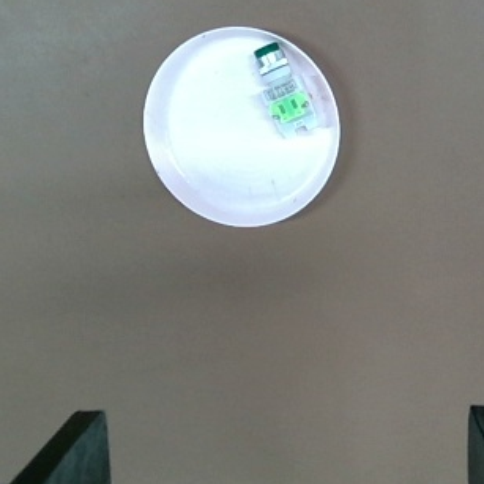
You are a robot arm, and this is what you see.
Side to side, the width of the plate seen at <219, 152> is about 18.5 cm.
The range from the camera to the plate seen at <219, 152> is 58.5 cm.
